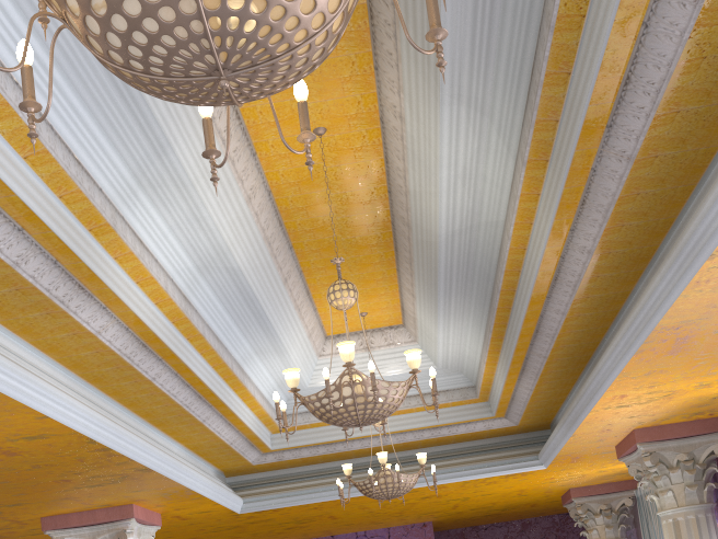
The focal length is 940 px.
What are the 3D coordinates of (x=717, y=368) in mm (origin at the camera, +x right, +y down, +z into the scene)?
(2894, 794, 7584)

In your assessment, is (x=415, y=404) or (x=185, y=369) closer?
(x=185, y=369)

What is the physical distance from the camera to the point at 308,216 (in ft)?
26.1

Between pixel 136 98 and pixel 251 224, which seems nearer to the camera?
pixel 136 98

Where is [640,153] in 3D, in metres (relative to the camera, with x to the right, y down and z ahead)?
(1.46, -0.57, 5.11)

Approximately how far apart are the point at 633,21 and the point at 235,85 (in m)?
2.40

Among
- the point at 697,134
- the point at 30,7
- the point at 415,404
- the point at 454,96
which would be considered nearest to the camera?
the point at 30,7

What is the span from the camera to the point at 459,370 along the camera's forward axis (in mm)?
11247

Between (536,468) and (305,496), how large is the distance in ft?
9.79

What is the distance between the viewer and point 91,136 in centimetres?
531

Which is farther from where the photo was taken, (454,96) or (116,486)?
(116,486)

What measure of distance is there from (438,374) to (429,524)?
585 centimetres

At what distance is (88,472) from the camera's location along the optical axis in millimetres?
8037

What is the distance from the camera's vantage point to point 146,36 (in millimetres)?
2178

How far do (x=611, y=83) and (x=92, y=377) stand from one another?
4558mm

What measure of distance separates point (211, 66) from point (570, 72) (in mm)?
2974

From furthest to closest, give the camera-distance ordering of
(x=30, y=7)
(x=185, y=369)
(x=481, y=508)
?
1. (x=481, y=508)
2. (x=185, y=369)
3. (x=30, y=7)

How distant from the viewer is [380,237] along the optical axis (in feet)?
28.1

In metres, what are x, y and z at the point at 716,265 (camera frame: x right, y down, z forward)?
(1.92, -0.01, 5.17)

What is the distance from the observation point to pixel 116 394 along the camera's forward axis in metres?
7.90

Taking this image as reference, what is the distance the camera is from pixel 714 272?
528cm

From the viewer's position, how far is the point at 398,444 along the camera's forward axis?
1177 cm

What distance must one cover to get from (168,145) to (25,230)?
0.99m
